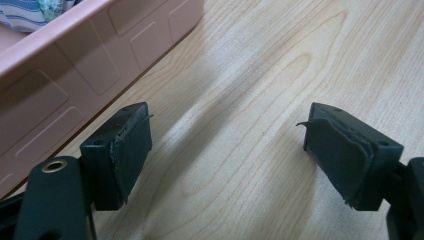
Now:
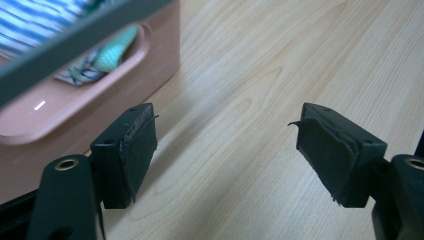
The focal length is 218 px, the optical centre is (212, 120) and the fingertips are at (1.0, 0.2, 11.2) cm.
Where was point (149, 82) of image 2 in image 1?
[164, 27]
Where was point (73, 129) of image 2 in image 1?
[44, 92]
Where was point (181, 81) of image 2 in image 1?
[207, 34]
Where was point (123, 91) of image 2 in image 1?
[123, 33]
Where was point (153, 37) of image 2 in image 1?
out of view
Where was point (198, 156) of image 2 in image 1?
[243, 136]
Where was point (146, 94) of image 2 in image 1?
[161, 50]
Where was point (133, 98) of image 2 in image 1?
[140, 51]
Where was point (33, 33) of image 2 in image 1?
out of view
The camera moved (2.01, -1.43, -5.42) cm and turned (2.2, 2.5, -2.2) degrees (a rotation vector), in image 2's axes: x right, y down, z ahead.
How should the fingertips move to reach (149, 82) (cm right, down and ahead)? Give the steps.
In image 1: (164, 27)
Lens distortion: small
With the camera's turn undone = (164, 27) rotated by (-2.2, -2.5, 2.2) degrees = (158, 34)
Parallax in y = 34 - 82 = -48 px
Pixels from centre = 34 - 120 = -86 px
Depth = (focal length * move down - pixels from centre * move ahead) / parallax = (218 * (-1.43) - (-86) * (-5.42)) / (-48) = (-311.74 - 466.12) / (-48) = -777.86 / (-48) = 16.2 cm
Right of the camera = (x - centre x) * depth / focal length = (149 - 212) * 16.2 / 218 = -4.7 cm
Down from the camera = (y - centre y) * depth / focal length = (82 - 120) * 16.2 / 218 = -2.8 cm
Offset = (right, down, depth) - fingertips = (-4.7, -2.8, 16.2) - (1.0, 0.2, 11.2) = (-5.7, -3.0, 5.0) cm
Is that point where the fingertips would close? no
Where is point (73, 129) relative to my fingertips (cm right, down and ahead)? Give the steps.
In image 1: (44, 92)
Lens distortion: small
With the camera's turn undone = (44, 92) rotated by (-2.2, -2.5, 2.2) degrees = (30, 93)
Parallax in x = 30 - 73 = -43 px
Pixels from centre = 30 - 212 = -182 px
Depth = (focal length * move right - pixels from centre * move ahead) / parallax = (218 * 2.01 - (-182) * (-5.42)) / (-43) = (438.18 - 986.44) / (-43) = -548.26 / (-43) = 12.8 cm
Right of the camera = (x - centre x) * depth / focal length = (73 - 212) * 12.8 / 218 = -8.2 cm
Down from the camera = (y - centre y) * depth / focal length = (129 - 120) * 12.8 / 218 = 0.5 cm
Offset = (right, down, depth) - fingertips = (-8.2, 0.5, 12.8) - (1.0, 0.2, 11.2) = (-9.2, 0.3, 1.6) cm
Is that point where the fingertips would close? no
